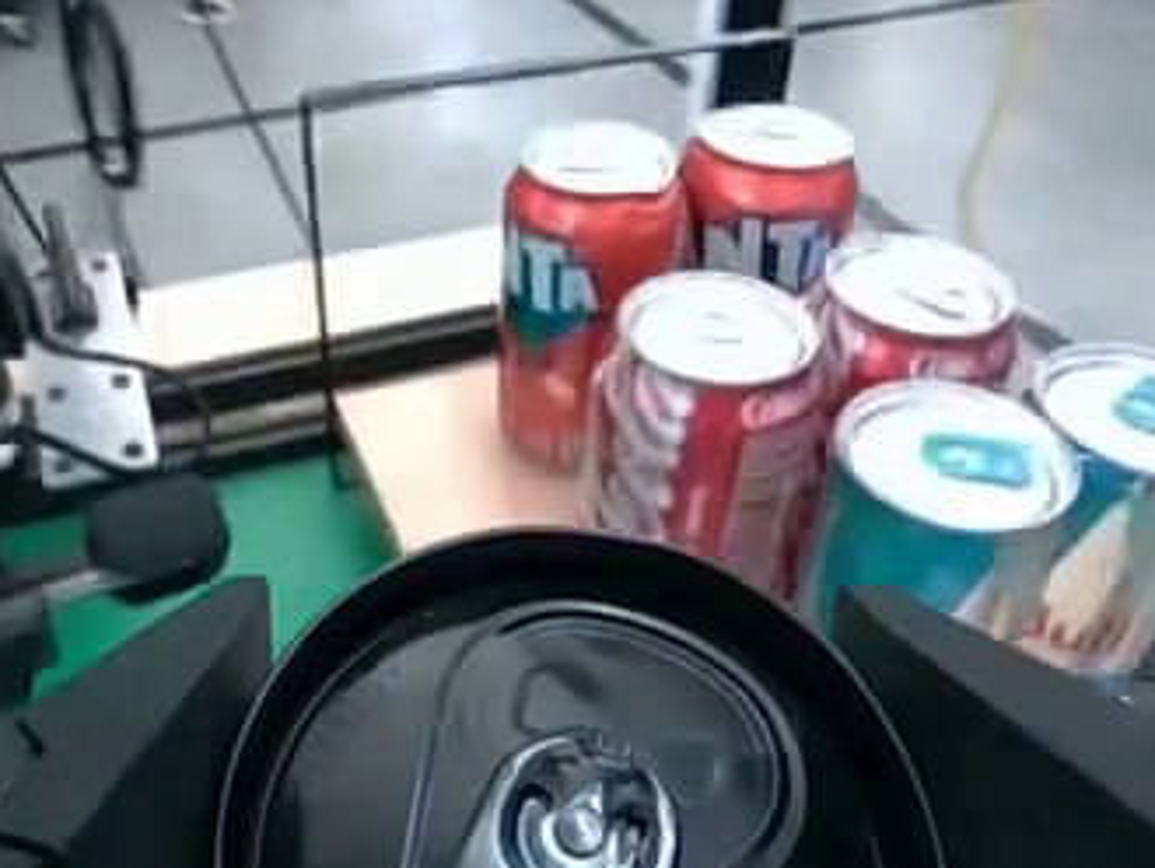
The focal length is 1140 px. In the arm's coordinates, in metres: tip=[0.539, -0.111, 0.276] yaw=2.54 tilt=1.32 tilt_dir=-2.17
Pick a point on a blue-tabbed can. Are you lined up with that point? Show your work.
Blue-tabbed can: at (950, 488)
Where the gripper would land if it went straight down: (558, 628)
Error right in the image: about 0.101 m
Error up in the image: about 0.125 m
Image right, in the arm's axes = (cos(yaw), sin(yaw)) = (cos(2.54), sin(2.54)) = (-0.824, 0.566)
Image up, in the arm's axes = (-sin(yaw), cos(yaw)) = (-0.566, -0.824)
Move = error right * image right + error up * image up = 0.101 * (-0.824, 0.566) + 0.125 * (-0.566, -0.824) = (-0.154, -0.046) m
Target = tip + move = (0.539, -0.111) + (-0.154, -0.046) = (0.385, -0.157) m
Length of the move = sqrt((-0.154)^2 + (-0.046)^2) = 0.161 m
Lined up (within 0.02 m)? 0.161 >= 0.02, so no
